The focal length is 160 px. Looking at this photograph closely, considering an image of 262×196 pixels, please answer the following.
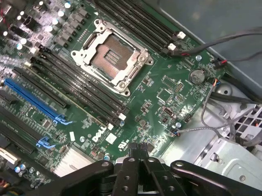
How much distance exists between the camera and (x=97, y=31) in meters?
0.224

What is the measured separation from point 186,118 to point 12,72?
260 mm

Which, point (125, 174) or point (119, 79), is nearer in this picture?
point (125, 174)

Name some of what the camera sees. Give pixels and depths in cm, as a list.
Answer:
- board (164, 96): 23.3 cm

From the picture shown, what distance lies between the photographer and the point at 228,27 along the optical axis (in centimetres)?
17.2

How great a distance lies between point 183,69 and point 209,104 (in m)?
0.071

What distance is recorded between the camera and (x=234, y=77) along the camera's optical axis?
9.73 inches

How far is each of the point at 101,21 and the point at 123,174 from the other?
0.211m

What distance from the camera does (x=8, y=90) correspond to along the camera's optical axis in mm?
233

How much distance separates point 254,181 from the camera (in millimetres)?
155

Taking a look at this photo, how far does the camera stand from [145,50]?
0.748ft

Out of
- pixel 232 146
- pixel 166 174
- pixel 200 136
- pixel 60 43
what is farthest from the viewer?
pixel 200 136

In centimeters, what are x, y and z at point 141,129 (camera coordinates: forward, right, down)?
(23.4, 1.6, 4.2)

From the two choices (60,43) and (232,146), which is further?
(60,43)

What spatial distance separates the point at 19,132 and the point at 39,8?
0.597ft

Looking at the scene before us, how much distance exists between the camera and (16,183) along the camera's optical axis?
0.218 metres

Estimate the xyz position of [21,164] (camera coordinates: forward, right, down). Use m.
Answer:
(0.231, -0.158, 0.093)

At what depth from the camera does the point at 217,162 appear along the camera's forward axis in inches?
6.09
